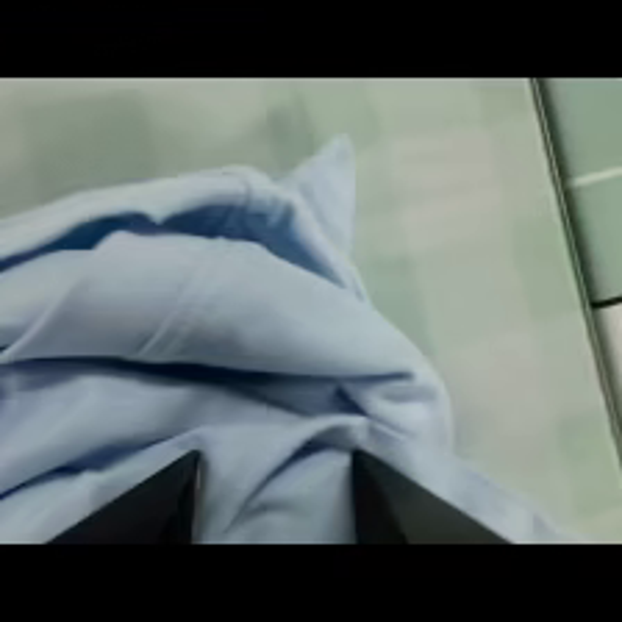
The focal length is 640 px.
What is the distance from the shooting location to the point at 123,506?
0.479ft

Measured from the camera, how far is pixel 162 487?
0.525ft

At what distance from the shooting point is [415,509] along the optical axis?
148 millimetres
